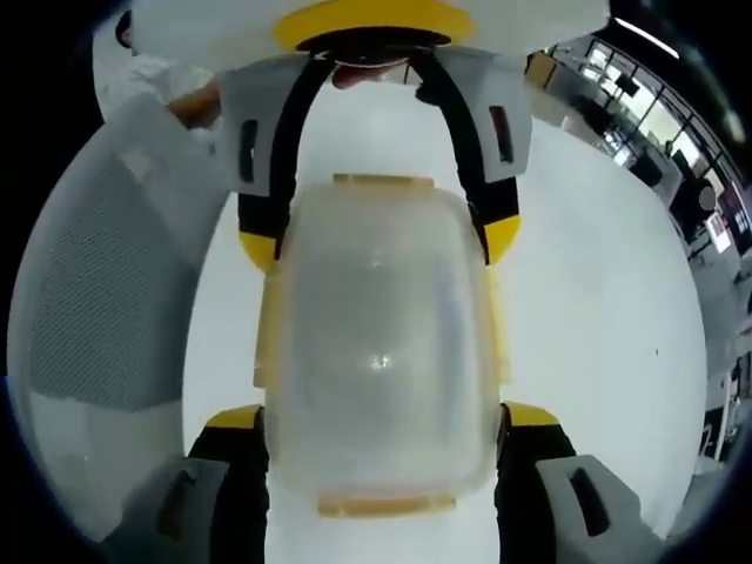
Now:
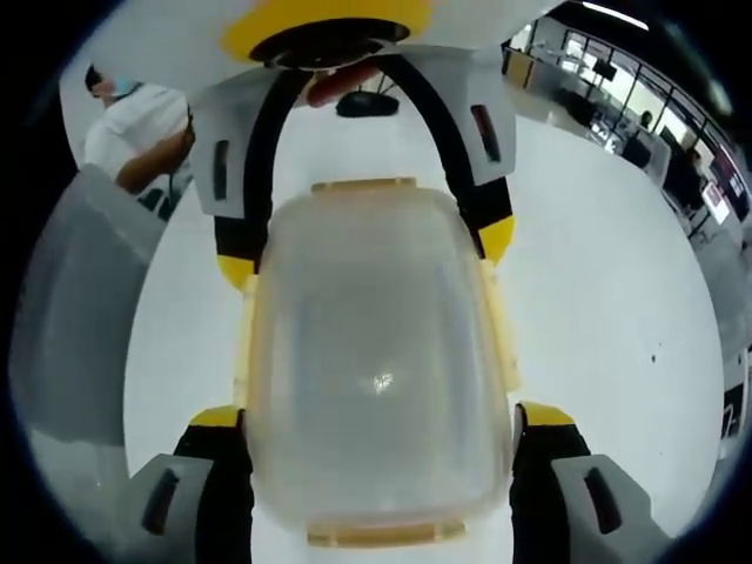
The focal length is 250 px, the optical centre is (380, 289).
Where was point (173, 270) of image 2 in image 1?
hidden
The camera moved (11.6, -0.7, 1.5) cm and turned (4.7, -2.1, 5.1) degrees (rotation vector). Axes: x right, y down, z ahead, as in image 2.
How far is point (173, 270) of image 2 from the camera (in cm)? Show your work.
In image 1: hidden, so can't triangulate
Depth ≈ 19.8 cm
